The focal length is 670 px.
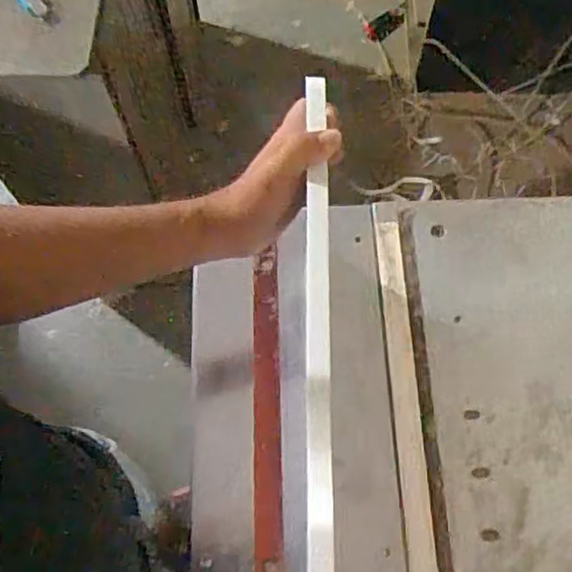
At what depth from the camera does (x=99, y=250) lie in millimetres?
560

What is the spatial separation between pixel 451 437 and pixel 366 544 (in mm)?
140

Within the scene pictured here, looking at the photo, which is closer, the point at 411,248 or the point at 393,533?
the point at 393,533

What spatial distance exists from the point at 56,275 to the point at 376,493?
384 millimetres

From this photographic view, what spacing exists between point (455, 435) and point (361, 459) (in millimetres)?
103

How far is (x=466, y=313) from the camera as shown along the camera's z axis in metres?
0.773

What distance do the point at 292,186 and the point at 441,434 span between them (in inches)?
13.54

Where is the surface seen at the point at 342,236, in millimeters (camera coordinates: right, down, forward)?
(68, -60, 815)

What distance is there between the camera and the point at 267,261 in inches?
31.07

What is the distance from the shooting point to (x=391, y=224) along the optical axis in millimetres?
801

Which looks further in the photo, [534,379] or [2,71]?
[2,71]

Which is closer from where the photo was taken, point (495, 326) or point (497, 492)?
point (497, 492)

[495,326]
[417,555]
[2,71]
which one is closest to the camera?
[417,555]

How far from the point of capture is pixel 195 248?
0.562 metres

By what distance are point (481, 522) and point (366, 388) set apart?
17.3 centimetres

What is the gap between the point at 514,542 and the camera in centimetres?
66.9

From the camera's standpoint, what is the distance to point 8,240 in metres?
0.548

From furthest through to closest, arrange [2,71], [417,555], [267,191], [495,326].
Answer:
[2,71] > [495,326] > [417,555] > [267,191]

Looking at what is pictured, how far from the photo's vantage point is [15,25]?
38.90 inches

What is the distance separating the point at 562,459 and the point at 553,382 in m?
0.082

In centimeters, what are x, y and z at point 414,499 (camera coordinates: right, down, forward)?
(13.0, 21.5, 68.9)

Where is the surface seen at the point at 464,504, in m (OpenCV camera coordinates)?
(0.180, 0.220, 0.686)

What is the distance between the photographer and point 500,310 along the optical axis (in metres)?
0.773
